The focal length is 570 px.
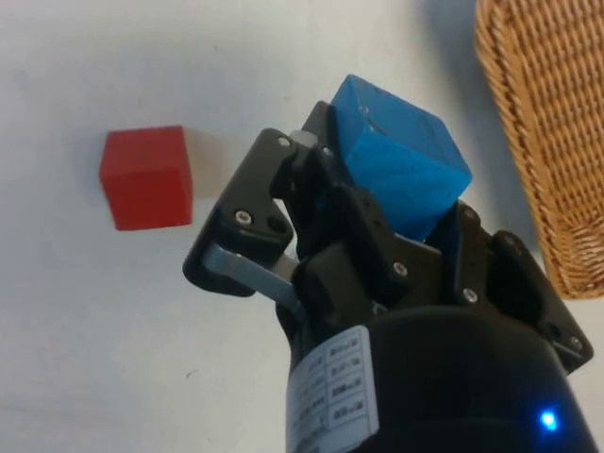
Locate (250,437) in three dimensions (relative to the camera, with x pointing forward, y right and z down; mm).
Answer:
(670, -62, 233)

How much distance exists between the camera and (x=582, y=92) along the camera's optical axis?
39.7 cm

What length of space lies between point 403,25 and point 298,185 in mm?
220

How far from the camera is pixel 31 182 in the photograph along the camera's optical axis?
0.409 meters

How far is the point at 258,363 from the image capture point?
0.580m

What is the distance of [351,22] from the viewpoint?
0.359 m

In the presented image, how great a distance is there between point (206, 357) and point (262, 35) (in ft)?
1.069

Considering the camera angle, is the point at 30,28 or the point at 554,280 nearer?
the point at 30,28

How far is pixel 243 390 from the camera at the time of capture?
60.7 centimetres

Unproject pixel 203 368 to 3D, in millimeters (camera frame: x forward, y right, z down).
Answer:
(574, -100, 132)

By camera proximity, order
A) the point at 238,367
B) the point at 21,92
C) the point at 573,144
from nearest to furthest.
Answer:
1. the point at 21,92
2. the point at 573,144
3. the point at 238,367

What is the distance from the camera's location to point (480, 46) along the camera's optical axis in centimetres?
30.9

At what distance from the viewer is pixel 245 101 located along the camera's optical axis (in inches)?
15.22

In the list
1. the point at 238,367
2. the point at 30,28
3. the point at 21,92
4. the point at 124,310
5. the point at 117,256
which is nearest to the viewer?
the point at 30,28

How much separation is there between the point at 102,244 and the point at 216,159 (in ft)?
0.396

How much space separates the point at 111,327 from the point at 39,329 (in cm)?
6.1

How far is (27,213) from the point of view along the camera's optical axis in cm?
42.6

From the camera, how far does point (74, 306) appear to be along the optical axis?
495 millimetres

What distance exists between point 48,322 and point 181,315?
0.371 ft

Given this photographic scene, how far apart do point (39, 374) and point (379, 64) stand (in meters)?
0.423

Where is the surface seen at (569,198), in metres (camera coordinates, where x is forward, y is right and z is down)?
(0.458, 0.210, -0.030)

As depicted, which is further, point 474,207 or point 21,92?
point 474,207

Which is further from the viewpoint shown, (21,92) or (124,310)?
(124,310)
